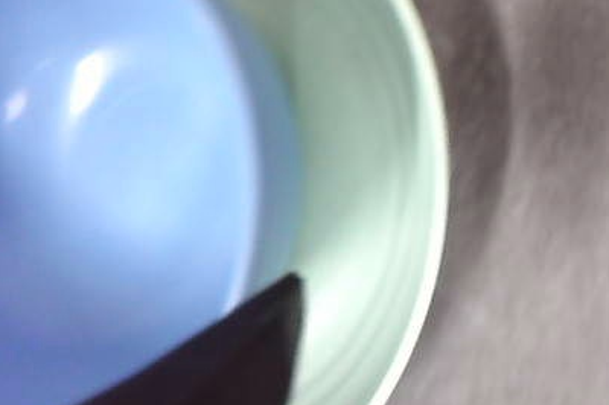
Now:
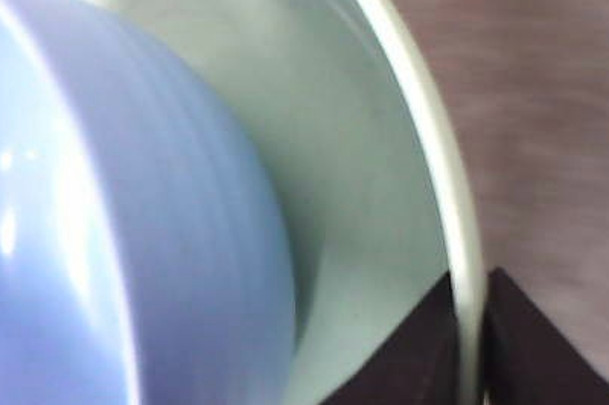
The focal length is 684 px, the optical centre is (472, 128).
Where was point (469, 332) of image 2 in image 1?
moved
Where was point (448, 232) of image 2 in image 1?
moved
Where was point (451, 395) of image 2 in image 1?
on the gripper
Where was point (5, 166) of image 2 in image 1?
out of view
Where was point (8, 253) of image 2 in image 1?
out of view
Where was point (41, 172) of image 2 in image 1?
out of view
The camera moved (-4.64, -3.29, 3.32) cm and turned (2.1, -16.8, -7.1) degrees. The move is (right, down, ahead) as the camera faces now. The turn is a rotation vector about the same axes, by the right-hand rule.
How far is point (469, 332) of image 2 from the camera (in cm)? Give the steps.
Same point in image 1: it moved, so can't triangulate
Depth ≈ 10.4 cm
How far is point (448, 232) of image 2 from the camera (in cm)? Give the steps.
Same point in image 1: it moved, so can't triangulate
Depth ≈ 10.7 cm
